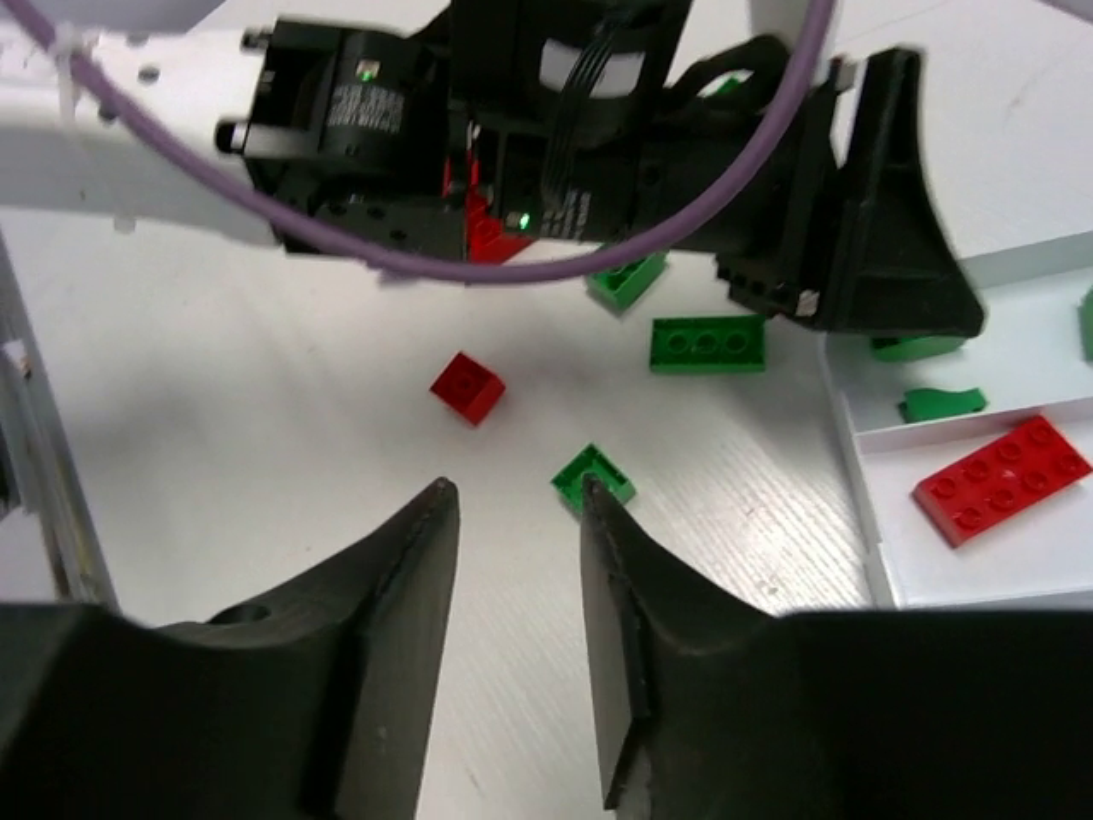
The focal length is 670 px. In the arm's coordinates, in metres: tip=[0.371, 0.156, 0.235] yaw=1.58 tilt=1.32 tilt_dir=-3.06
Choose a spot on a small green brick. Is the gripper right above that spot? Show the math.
Small green brick: pixel (591, 460)
Going straight down, the gripper lands at: (650, 624)
Error right in the image ≈ -0.026 m
Error up in the image ≈ 0.086 m
Image right, in the arm's axes = (cos(yaw), sin(yaw)) = (cos(1.58), sin(1.58)) = (-0.009, 1.000)
Image up, in the arm's axes = (-sin(yaw), cos(yaw)) = (-1.000, -0.009)
Move = error right · image right + error up · image up = -0.026 · (-0.009, 1.000) + 0.086 · (-1.000, -0.009) = (-0.086, -0.027) m
Goal = tip + move = (0.371, 0.156) + (-0.086, -0.027) = (0.285, 0.129) m
Distance to move = √((-0.086)² + (-0.027)²) = 0.090 m
Lined up (within 0.02 m)? 0.090 ≥ 0.02, so no
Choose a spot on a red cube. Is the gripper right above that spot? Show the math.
Red cube: pixel (467, 386)
Going straight down, the gripper lands at: (650, 624)
Error right in the image ≈ -0.102 m
Error up in the image ≈ 0.141 m
Image right, in the arm's axes = (cos(yaw), sin(yaw)) = (cos(1.58), sin(1.58)) = (-0.009, 1.000)
Image up, in the arm's axes = (-sin(yaw), cos(yaw)) = (-1.000, -0.009)
Move = error right · image right + error up · image up = -0.102 · (-0.009, 1.000) + 0.141 · (-1.000, -0.009) = (-0.140, -0.103) m
Goal = tip + move = (0.371, 0.156) + (-0.140, -0.103) = (0.231, 0.053) m
Distance to move = √((-0.140)² + (-0.103)²) = 0.174 m
Lined up (within 0.02 m)? 0.174 ≥ 0.02, so no
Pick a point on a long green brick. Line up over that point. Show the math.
Long green brick: pixel (707, 344)
Going straight down, the gripper lands at: (650, 624)
Error right in the image ≈ 0.042 m
Error up in the image ≈ 0.151 m
Image right, in the arm's axes = (cos(yaw), sin(yaw)) = (cos(1.58), sin(1.58)) = (-0.009, 1.000)
Image up, in the arm's axes = (-sin(yaw), cos(yaw)) = (-1.000, -0.009)
Move = error right · image right + error up · image up = 0.042 · (-0.009, 1.000) + 0.151 · (-1.000, -0.009) = (-0.151, 0.041) m
Goal = tip + move = (0.371, 0.156) + (-0.151, 0.041) = (0.220, 0.197) m
Distance to move = √((-0.151)² + 0.041²) = 0.156 m
Already lined up (within 0.02 m)? 0.156 ≥ 0.02, so no
